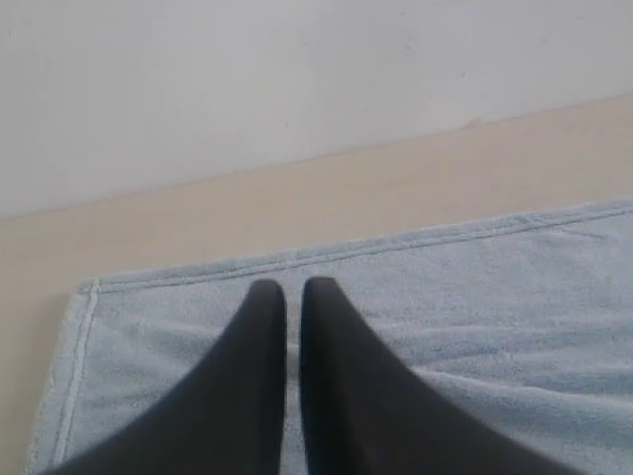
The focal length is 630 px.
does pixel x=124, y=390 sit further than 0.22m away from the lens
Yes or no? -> Yes
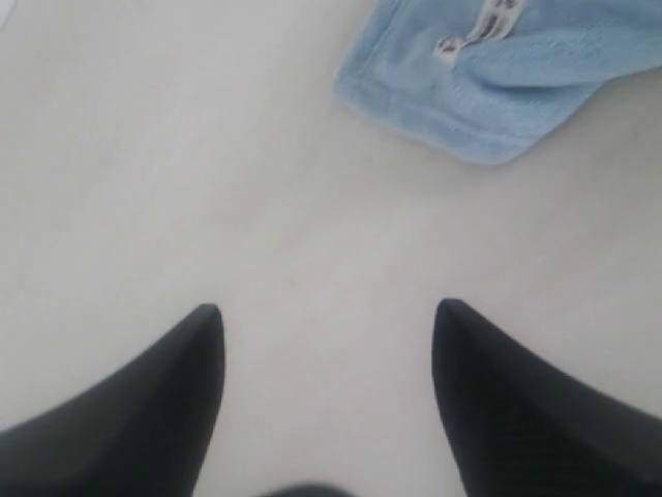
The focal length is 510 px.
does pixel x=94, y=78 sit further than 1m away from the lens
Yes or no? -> No
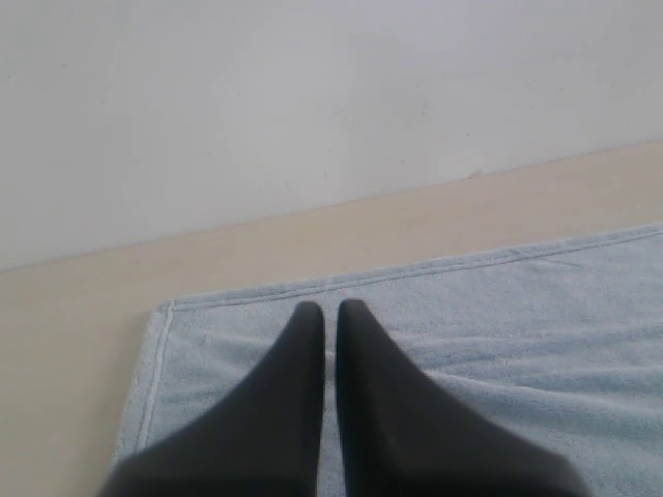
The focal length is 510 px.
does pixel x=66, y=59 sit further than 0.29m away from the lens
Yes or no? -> Yes
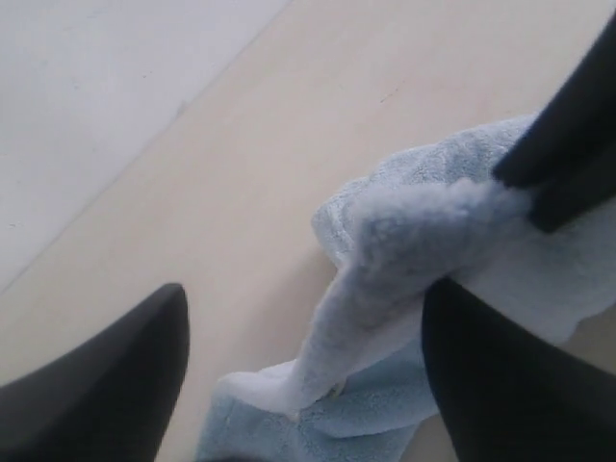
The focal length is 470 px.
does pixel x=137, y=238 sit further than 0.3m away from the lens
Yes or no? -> Yes
